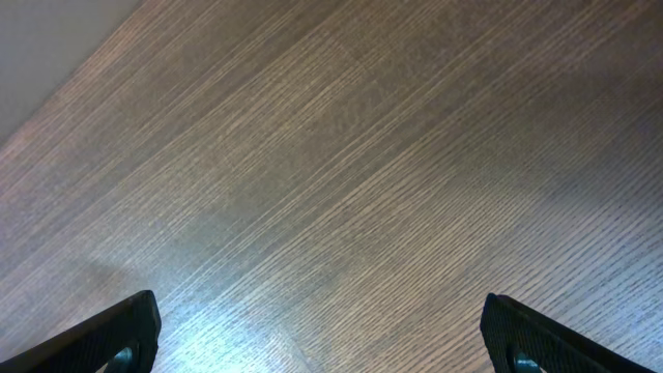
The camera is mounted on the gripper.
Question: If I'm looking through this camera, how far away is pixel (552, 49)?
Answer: 23.2 centimeters or so.

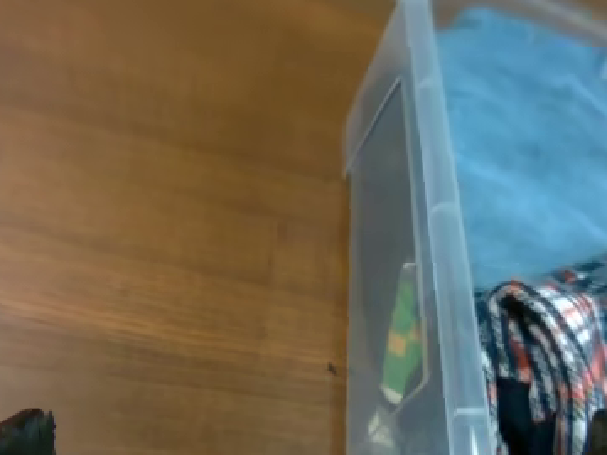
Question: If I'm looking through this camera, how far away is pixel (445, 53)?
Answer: 31.7 centimeters or so.

